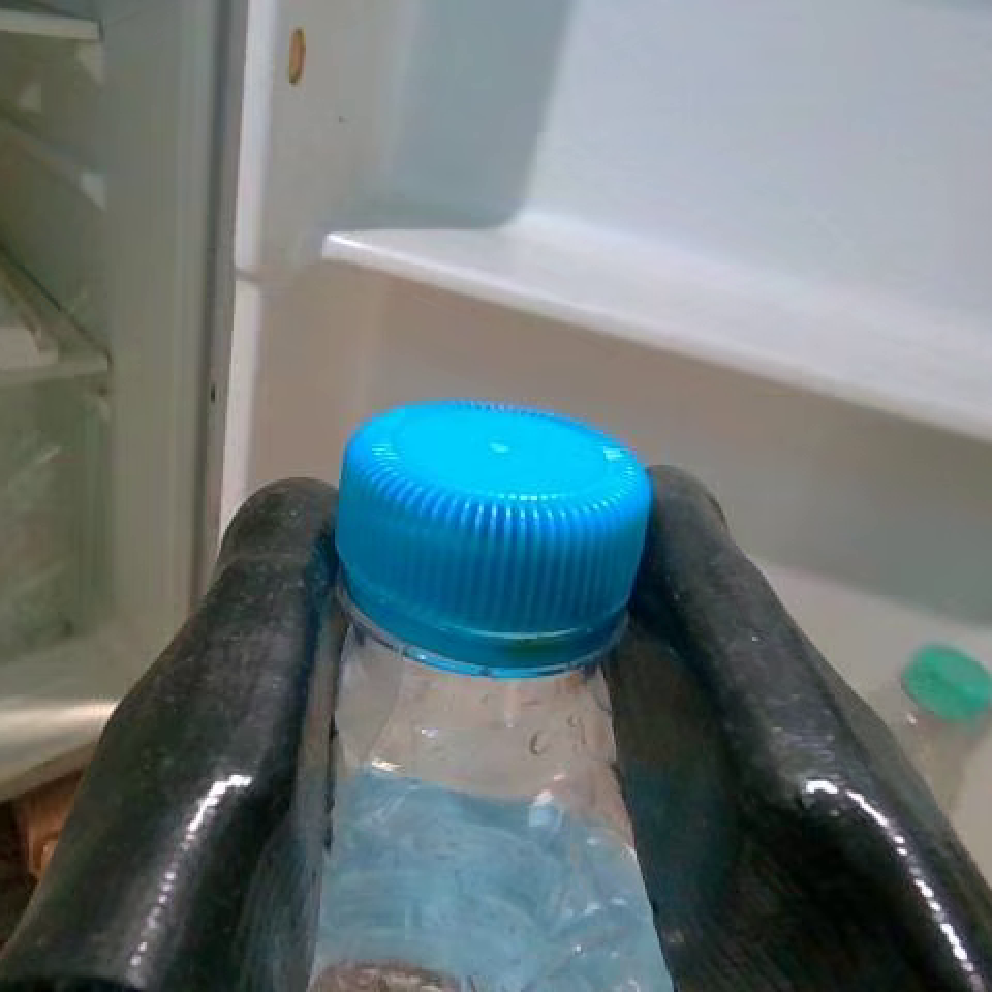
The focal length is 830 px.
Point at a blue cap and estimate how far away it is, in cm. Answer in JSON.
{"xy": [490, 521], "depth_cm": 6.8}
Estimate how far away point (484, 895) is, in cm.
9.7
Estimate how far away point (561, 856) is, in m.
0.092
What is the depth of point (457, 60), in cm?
31.7
